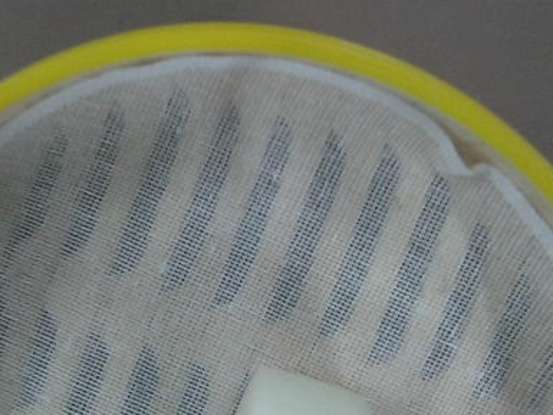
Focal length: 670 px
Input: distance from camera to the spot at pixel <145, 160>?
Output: 19.9 cm
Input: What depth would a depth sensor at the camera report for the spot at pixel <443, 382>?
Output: 20.5 cm
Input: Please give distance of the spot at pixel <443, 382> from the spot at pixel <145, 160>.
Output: 11.1 cm
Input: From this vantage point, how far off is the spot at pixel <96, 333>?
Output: 20.3 cm
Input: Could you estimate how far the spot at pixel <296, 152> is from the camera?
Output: 20.0 cm
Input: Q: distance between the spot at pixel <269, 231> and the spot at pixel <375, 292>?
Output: 3.7 cm
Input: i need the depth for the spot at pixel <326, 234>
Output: 20.4 cm
